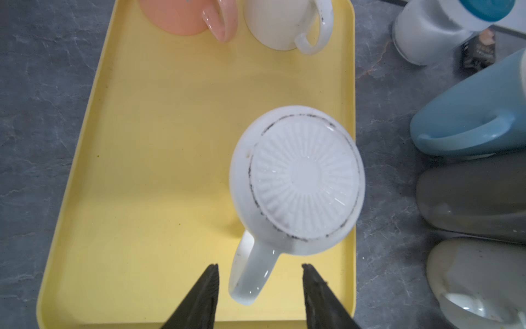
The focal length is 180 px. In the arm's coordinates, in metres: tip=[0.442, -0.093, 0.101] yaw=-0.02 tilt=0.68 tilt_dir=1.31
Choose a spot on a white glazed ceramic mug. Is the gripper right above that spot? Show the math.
White glazed ceramic mug: at (301, 176)
Going straight down, the gripper lands at: (257, 269)
Offset right in the picture ~ 0.028 m
Offset up in the picture ~ 0.049 m
Picture right, in the arm's axes = (cos(yaw), sin(yaw)) = (cos(-0.02), sin(-0.02)) = (1.000, -0.020)
Picture up, in the arm's axes = (-sin(yaw), cos(yaw)) = (0.020, 1.000)
Move = offset right * picture right + offset up * picture up = 0.028 * (1.000, -0.020) + 0.049 * (0.020, 1.000) = (0.029, 0.048) m
Target = tip + move = (0.442, -0.093) + (0.029, 0.048) = (0.471, -0.045) m
Length of the move = sqrt(0.029**2 + 0.048**2) = 0.056 m
Lined up (within 0.02 m)? 0.056 >= 0.02, so no
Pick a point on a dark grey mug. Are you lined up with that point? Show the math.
Dark grey mug: at (478, 199)
Going straight down, the gripper lands at: (257, 269)
Offset right in the picture ~ 0.212 m
Offset up in the picture ~ 0.036 m
Picture right, in the arm's axes = (cos(yaw), sin(yaw)) = (cos(-0.02), sin(-0.02)) = (1.000, -0.020)
Picture up, in the arm's axes = (-sin(yaw), cos(yaw)) = (0.020, 1.000)
Move = offset right * picture right + offset up * picture up = 0.212 * (1.000, -0.020) + 0.036 * (0.020, 1.000) = (0.213, 0.032) m
Target = tip + move = (0.442, -0.093) + (0.213, 0.032) = (0.655, -0.061) m
Length of the move = sqrt(0.213**2 + 0.032**2) = 0.215 m
Lined up (within 0.02 m)? 0.215 >= 0.02, so no
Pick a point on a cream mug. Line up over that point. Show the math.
Cream mug: at (279, 22)
Going straight down, the gripper lands at: (257, 269)
Offset right in the picture ~ 0.031 m
Offset up in the picture ~ 0.206 m
Picture right, in the arm's axes = (cos(yaw), sin(yaw)) = (cos(-0.02), sin(-0.02)) = (1.000, -0.020)
Picture up, in the arm's axes = (-sin(yaw), cos(yaw)) = (0.020, 1.000)
Move = offset right * picture right + offset up * picture up = 0.031 * (1.000, -0.020) + 0.206 * (0.020, 1.000) = (0.035, 0.205) m
Target = tip + move = (0.442, -0.093) + (0.035, 0.205) = (0.477, 0.112) m
Length of the move = sqrt(0.035**2 + 0.205**2) = 0.208 m
Already lined up (within 0.02 m)? 0.208 >= 0.02, so no
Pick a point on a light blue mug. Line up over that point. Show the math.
Light blue mug: at (469, 119)
Going straight down, the gripper lands at: (257, 269)
Offset right in the picture ~ 0.208 m
Offset up in the picture ~ 0.107 m
Picture right, in the arm's axes = (cos(yaw), sin(yaw)) = (cos(-0.02), sin(-0.02)) = (1.000, -0.020)
Picture up, in the arm's axes = (-sin(yaw), cos(yaw)) = (0.020, 1.000)
Move = offset right * picture right + offset up * picture up = 0.208 * (1.000, -0.020) + 0.107 * (0.020, 1.000) = (0.210, 0.103) m
Target = tip + move = (0.442, -0.093) + (0.210, 0.103) = (0.652, 0.010) m
Length of the move = sqrt(0.210**2 + 0.103**2) = 0.234 m
Already lined up (within 0.02 m)? 0.234 >= 0.02, so no
